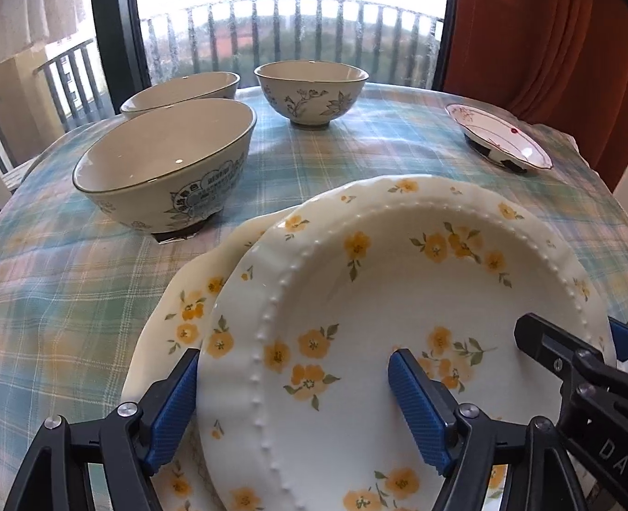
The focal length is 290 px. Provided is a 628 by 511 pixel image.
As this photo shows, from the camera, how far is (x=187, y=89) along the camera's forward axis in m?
0.27

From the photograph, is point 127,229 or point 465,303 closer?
point 465,303

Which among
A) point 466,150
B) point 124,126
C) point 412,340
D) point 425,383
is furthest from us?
point 466,150

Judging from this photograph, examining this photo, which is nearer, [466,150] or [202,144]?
[202,144]

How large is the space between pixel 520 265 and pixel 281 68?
0.33 metres

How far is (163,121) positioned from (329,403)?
226 mm

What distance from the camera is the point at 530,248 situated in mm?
119

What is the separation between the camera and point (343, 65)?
0.988ft

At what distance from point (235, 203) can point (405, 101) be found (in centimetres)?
36.2

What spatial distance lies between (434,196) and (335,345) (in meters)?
0.09

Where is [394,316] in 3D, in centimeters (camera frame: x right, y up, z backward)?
(3.9, -2.9, -13.0)

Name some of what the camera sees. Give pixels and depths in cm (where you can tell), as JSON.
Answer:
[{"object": "leaf-patterned bowl", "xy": [311, 91], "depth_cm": 24.2}, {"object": "bench", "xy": [61, 277], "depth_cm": 15.6}, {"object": "top flowered plate", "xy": [386, 304], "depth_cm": 13.2}, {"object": "small red-trimmed dish", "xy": [501, 137], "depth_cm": 35.7}, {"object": "printed bowl", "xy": [168, 165]}]

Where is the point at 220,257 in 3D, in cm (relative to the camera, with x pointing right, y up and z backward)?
(-4.5, -0.1, -13.3)

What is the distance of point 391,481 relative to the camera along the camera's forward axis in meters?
0.09

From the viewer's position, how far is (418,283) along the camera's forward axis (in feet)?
0.45

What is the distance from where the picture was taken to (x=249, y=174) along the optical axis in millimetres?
240

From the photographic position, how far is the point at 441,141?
0.32m

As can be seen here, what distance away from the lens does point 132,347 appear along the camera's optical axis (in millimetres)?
131
